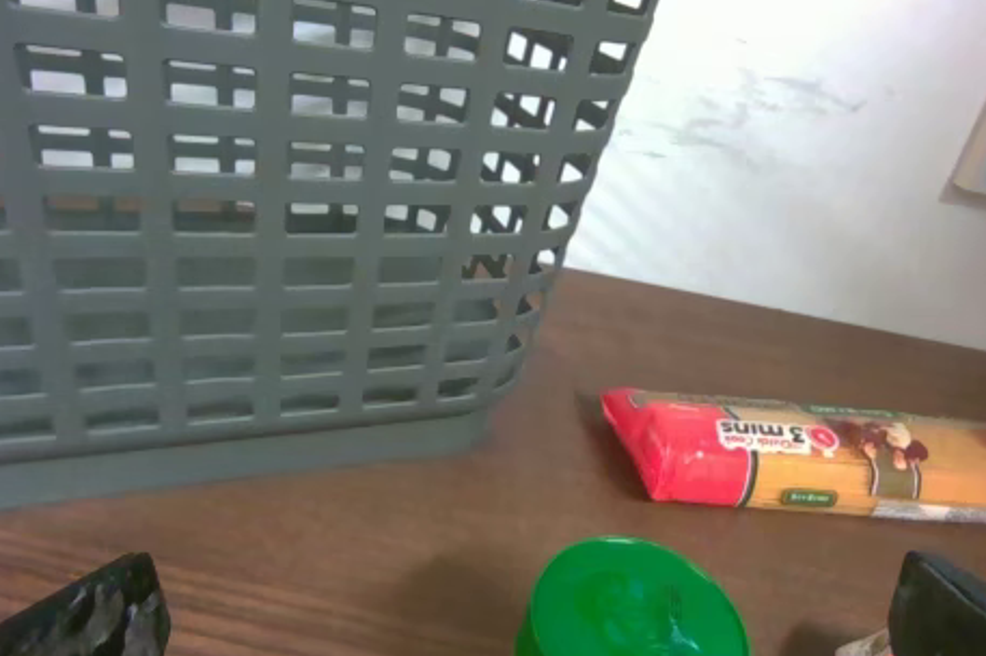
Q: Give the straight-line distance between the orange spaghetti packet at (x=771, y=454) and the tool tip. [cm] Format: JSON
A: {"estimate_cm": 31.1}
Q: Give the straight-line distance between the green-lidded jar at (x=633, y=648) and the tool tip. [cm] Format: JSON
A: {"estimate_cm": 11.4}
